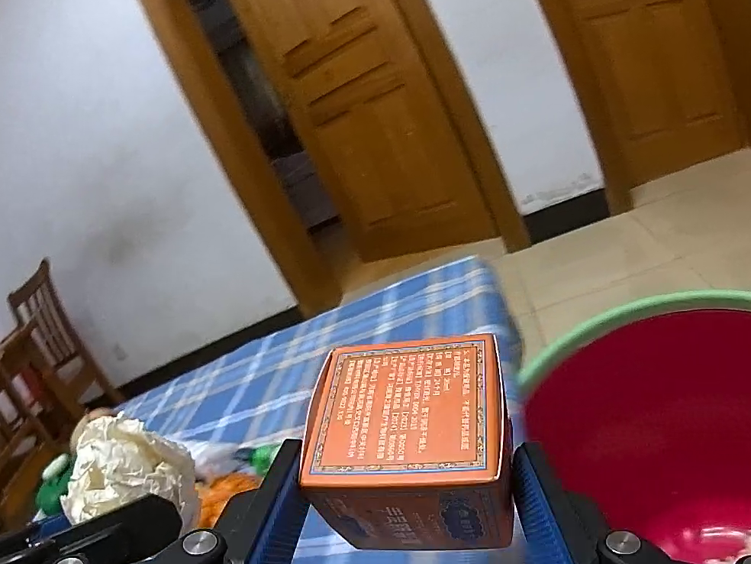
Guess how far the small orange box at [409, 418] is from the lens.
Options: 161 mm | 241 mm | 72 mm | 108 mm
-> 108 mm
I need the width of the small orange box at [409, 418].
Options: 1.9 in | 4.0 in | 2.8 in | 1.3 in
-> 1.9 in
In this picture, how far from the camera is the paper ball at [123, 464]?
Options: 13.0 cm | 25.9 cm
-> 13.0 cm
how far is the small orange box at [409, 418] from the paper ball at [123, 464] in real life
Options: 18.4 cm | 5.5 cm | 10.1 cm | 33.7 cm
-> 10.1 cm
